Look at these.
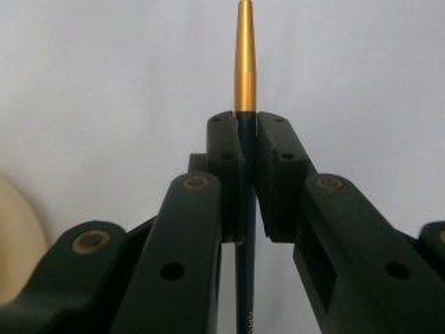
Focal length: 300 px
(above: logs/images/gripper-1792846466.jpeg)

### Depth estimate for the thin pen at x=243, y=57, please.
10.3 centimeters

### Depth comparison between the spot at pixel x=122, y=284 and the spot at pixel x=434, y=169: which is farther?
the spot at pixel x=434, y=169

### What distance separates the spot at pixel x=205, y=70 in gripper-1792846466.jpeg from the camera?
15.0 centimeters

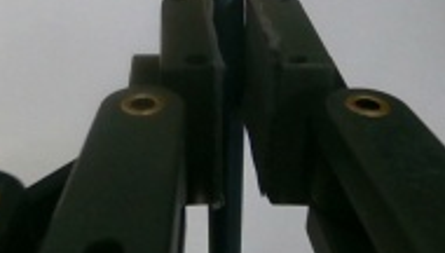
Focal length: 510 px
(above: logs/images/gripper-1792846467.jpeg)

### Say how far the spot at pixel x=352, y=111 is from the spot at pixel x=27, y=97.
25.8 centimeters

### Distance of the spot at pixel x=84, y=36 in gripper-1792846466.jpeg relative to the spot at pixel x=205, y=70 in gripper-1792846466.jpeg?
6.3 centimeters

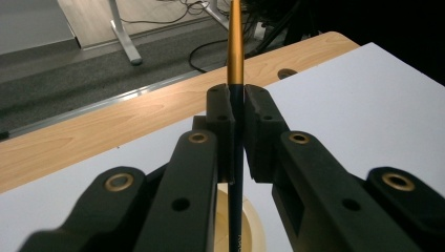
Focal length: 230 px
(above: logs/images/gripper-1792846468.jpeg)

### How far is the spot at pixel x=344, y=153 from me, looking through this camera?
33.5 centimeters

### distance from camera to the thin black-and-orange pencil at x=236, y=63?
10.8 centimeters

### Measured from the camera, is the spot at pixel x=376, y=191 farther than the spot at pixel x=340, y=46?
nope

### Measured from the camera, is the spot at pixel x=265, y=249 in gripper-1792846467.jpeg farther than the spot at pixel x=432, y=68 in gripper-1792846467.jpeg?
nope

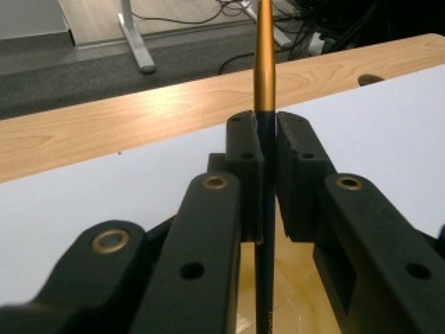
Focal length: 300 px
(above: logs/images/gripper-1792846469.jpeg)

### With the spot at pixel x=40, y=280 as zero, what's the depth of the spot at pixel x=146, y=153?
7.1 centimeters

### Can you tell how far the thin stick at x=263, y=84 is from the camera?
10.7 centimeters

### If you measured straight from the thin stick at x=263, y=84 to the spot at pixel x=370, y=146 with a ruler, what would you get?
24.1 centimeters

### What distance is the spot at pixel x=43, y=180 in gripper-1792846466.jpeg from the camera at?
15.2 centimeters

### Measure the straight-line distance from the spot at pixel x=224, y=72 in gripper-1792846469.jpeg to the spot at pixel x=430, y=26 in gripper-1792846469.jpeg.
92.9 centimeters

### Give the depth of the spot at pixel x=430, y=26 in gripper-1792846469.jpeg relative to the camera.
115.2 centimeters

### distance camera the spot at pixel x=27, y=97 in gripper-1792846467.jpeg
29.8 centimeters

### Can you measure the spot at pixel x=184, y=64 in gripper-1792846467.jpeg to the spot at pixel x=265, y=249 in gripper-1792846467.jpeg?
21.2 centimeters

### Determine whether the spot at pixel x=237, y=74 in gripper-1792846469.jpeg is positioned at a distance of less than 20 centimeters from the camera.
nope

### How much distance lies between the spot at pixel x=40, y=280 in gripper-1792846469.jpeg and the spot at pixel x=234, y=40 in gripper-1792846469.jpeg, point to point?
176.1 centimeters

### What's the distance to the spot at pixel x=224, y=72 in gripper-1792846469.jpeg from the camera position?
155.6 centimeters

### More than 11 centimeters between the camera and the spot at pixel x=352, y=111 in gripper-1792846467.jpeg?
nope

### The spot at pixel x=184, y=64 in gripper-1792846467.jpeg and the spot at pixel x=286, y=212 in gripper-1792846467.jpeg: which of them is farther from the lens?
the spot at pixel x=286, y=212 in gripper-1792846467.jpeg

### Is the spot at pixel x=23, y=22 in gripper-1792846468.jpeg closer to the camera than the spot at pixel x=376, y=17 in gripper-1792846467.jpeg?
nope

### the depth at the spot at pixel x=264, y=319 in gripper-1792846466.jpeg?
15.2 centimeters

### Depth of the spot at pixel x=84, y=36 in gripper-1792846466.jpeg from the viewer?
15.1 centimeters

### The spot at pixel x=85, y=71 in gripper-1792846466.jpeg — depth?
15.1 centimeters

